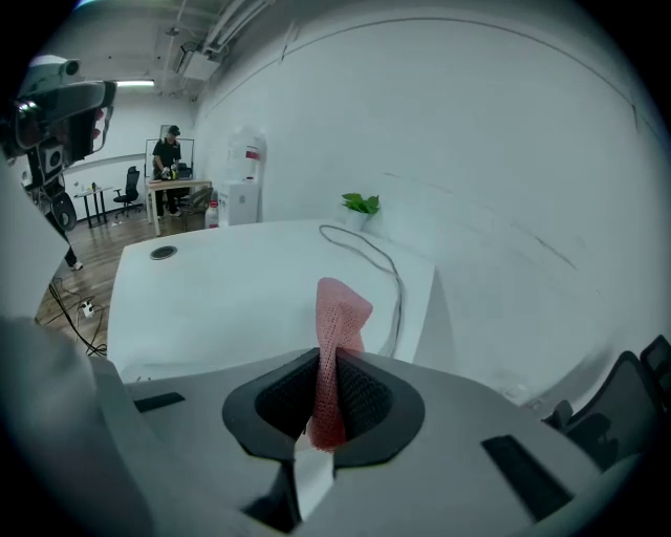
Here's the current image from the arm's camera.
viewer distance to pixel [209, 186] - 79.3 inches
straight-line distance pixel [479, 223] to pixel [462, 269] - 8.1 inches
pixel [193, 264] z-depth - 10.1 inches
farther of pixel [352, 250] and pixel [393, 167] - pixel [393, 167]
